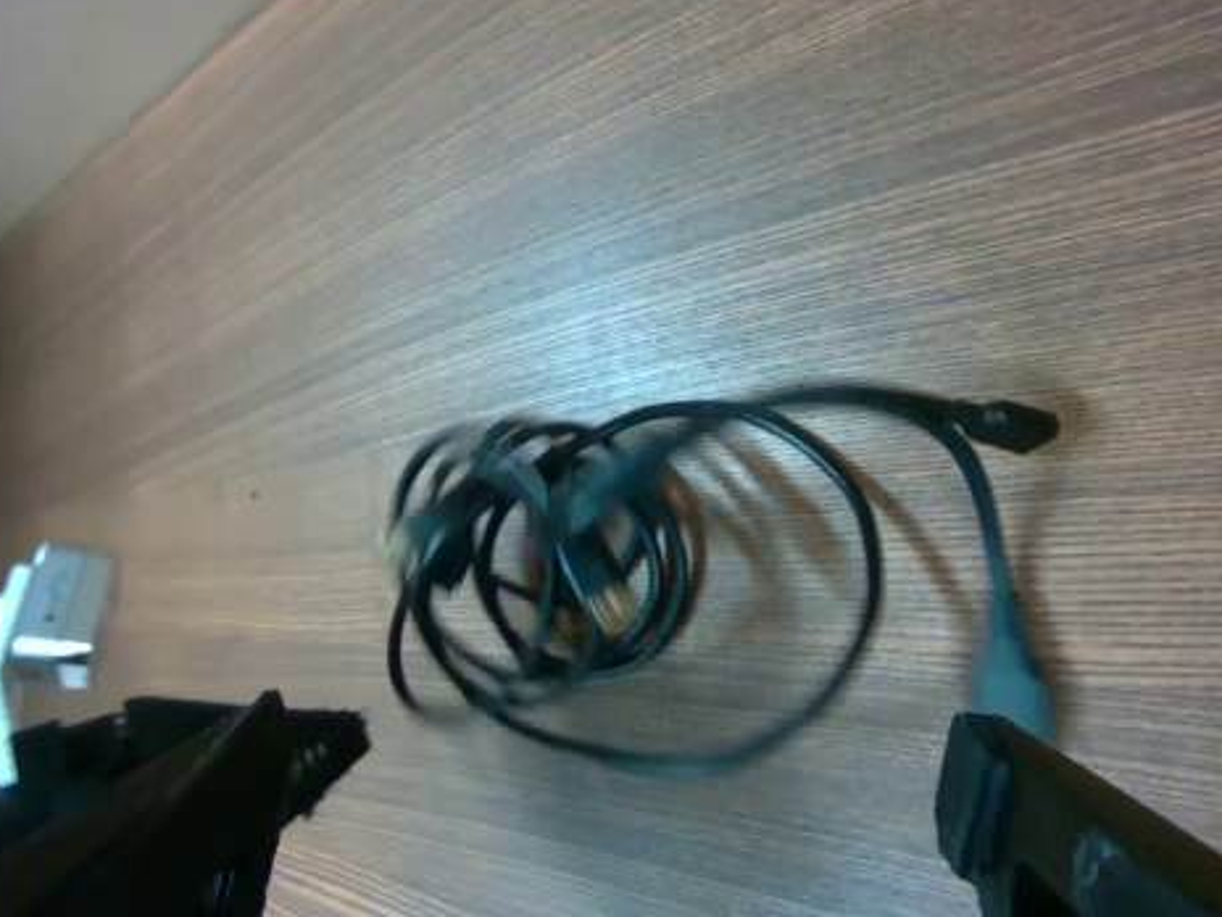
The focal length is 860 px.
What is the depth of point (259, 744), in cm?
8.7
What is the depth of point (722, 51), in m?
0.313
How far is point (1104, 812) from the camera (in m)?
0.069
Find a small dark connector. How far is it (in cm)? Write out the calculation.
Position in the image: (1007, 425)
Opposite edges: (961, 414), (1053, 437)
Size in pixels = sqrt((1053 - 961)^2 + (437 - 414)^2) = 95 px
Physical size: about 2.6 cm
Depth = focal length * physical size / size in pixels = 860 * 2.6 / 95 = 23.5 cm
